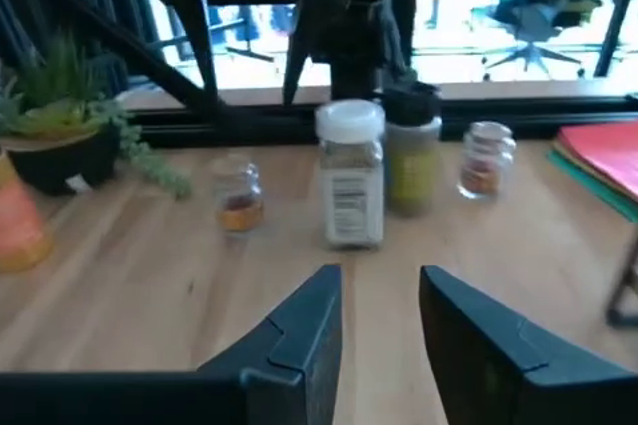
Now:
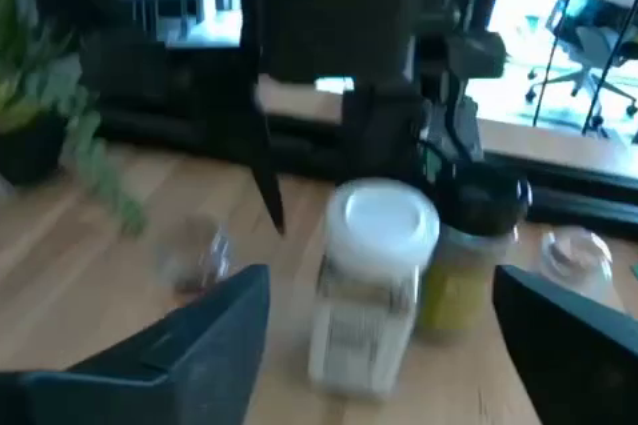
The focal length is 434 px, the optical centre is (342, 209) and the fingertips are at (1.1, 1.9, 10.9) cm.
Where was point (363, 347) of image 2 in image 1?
[357, 205]
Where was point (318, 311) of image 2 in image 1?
[323, 180]
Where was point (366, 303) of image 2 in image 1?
[351, 168]
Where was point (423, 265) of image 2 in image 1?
[380, 134]
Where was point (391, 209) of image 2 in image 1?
[355, 107]
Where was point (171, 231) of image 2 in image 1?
[213, 179]
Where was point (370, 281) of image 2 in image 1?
[350, 150]
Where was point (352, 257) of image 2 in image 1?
[335, 135]
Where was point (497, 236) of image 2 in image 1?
[427, 121]
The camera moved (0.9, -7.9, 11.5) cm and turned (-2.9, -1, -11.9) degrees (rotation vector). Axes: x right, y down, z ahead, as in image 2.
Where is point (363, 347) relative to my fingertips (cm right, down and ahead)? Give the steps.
Same point in image 1: (357, 205)
Lens distortion: small
Without the rotation = (357, 205) rotated by (2.9, 1, 11.9) degrees = (367, 187)
Parallax in y = 187 - 347 = -160 px
Pixels from centre = 187 - 209 = -22 px
Depth = (focal length * move down - pixels from centre * move ahead) / parallax = (434 * (-7.9) - (-22) * 11.5) / (-160) = (-3428.6 - (-253)) / (-160) = -3175.6 / (-160) = 19.8 cm
Right of the camera = (x - centre x) * depth / focal length = (363 - 342) * 19.8 / 434 = 1.0 cm
Down from the camera = (y - centre y) * depth / focal length = (347 - 209) * 19.8 / 434 = 6.3 cm
From the fingertips = (right, down, depth) - fingertips = (1.0, 6.3, 19.8) - (1.1, 1.9, 10.9) = (-0.1, 4.4, 8.9) cm
Between the fingers? no
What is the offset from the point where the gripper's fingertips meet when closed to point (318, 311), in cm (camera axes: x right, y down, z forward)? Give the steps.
Same point in image 1: (323, 180)
Lens distortion: small
Without the rotation = (323, 180) rotated by (2.9, 1, 11.9) degrees = (339, 155)
Parallax in y = 155 - 311 = -156 px
Pixels from centre = 155 - 209 = -54 px
Depth = (focal length * move down - pixels from centre * move ahead) / parallax = (434 * (-7.9) - (-54) * 11.5) / (-156) = (-3428.6 - (-621)) / (-156) = -2807.6 / (-156) = 18.0 cm
Right of the camera = (x - centre x) * depth / focal length = (318 - 342) * 18.0 / 434 = -1.0 cm
Down from the camera = (y - centre y) * depth / focal length = (311 - 209) * 18.0 / 434 = 4.2 cm
From the fingertips = (right, down, depth) - fingertips = (-1.0, 4.2, 18.0) - (1.1, 1.9, 10.9) = (-2.1, 2.3, 7.1) cm
Between the fingers? no
